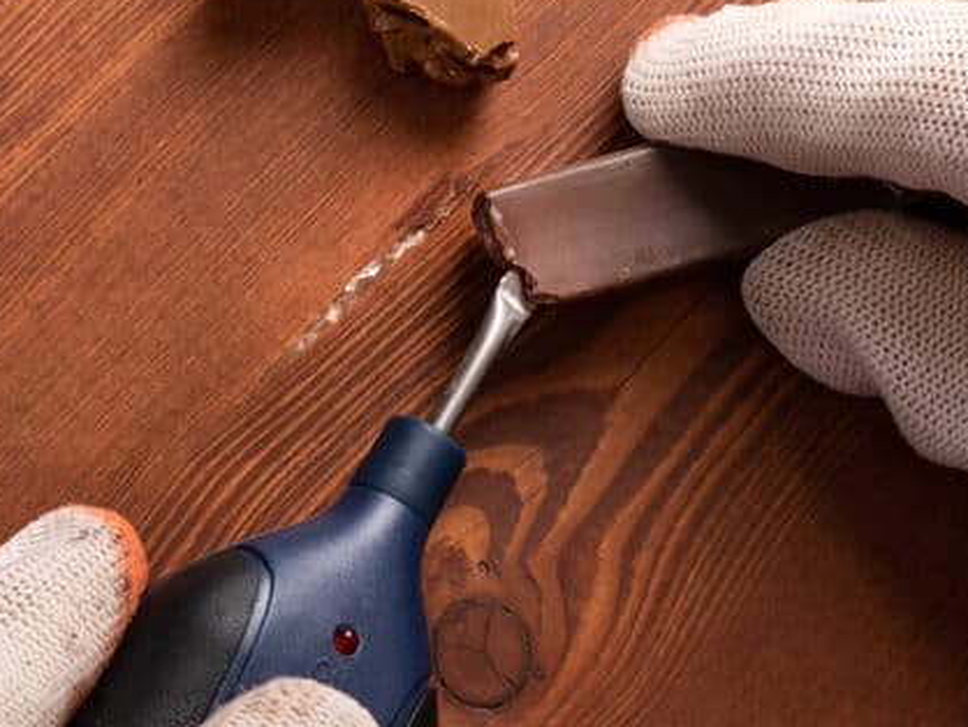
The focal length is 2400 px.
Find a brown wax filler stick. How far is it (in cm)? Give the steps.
Position in the image: (651, 218)
Endpoints: (485, 237), (892, 191)
Apparent span = sqrt((892 - 485)^2 + (237 - 191)^2) = 410 px
Physical span ≈ 6.0 cm
Distance = focal length * physical span / apparent span = 2400 * 6.0 / 410 = 35.1 cm
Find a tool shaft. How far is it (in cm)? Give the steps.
Position in the image: (485, 350)
Endpoints: (438, 429), (519, 276)
Apparent span = sqrt((519 - 438)^2 + (429 - 276)^2) = 173 px
Physical span ≈ 2.5 cm
Distance = focal length * physical span / apparent span = 2400 * 2.5 / 173 = 34.7 cm
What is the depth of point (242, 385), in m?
0.350
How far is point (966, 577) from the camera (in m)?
0.362
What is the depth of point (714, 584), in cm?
35.7
